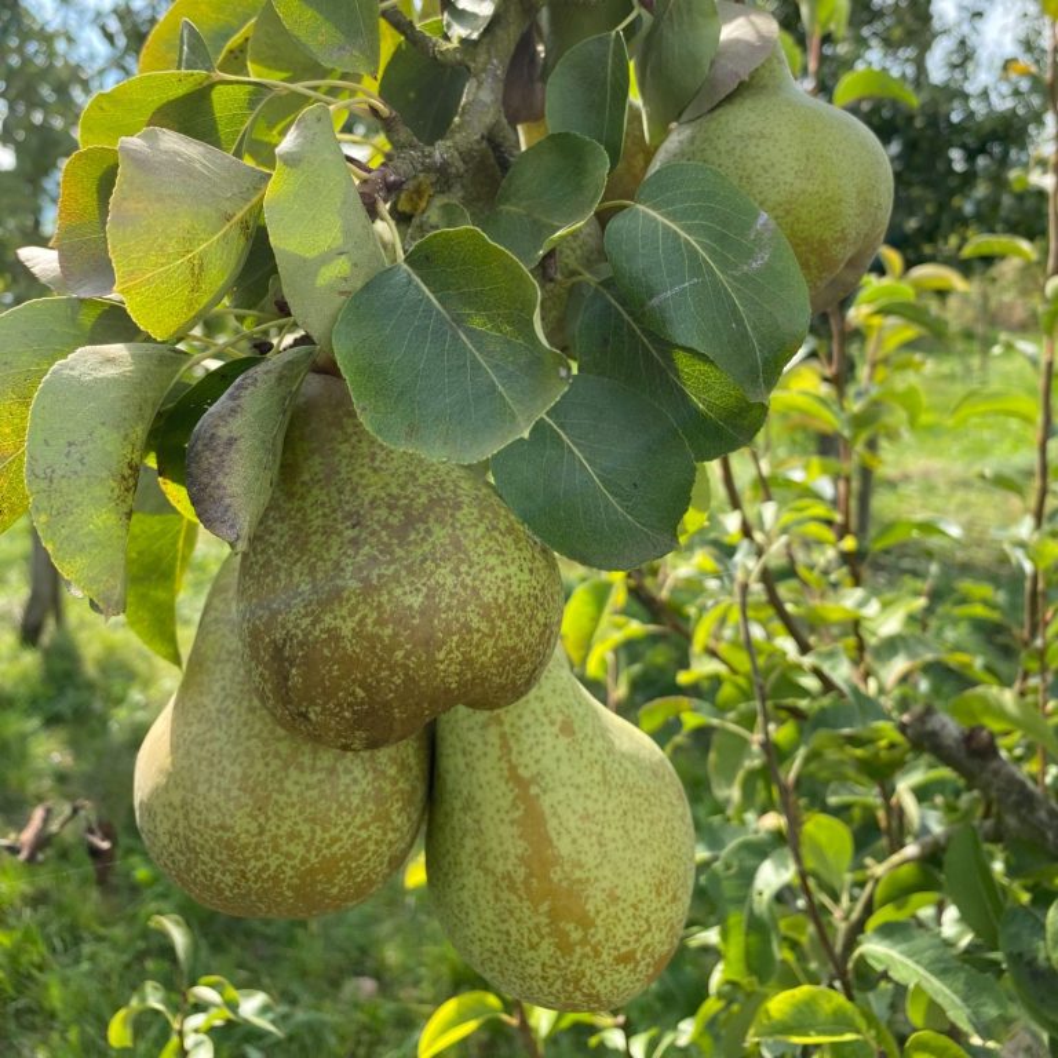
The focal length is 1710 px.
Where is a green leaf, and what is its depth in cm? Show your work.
Location: (92, 458)
Edges: (76, 587), (112, 345)
Span in pixels = √((112 - 76)² + (587 - 345)²) = 245 px
True span ≈ 5.4 cm
Depth = focal length · true span / span in pixels = 1710 · 5.4 / 245 = 37.7 cm
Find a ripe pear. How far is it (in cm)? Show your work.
Location: (386, 586)
Edges: (287, 431), (474, 707)
Span in pixels = √((474 - 287)² + (707 - 431)²) = 333 px
True span ≈ 7.9 cm
Depth = focal length · true span / span in pixels = 1710 · 7.9 / 333 = 40.6 cm
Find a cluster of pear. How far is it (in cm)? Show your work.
Location: (411, 732)
Edges: (251, 544), (637, 991)
Span in pixels = √((637 - 251)² + (991 - 544)²) = 591 px
True span ≈ 15.6 cm
Depth = focal length · true span / span in pixels = 1710 · 15.6 / 591 = 45.1 cm
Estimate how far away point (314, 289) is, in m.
0.368
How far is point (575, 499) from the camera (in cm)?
40.3
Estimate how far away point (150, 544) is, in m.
0.485
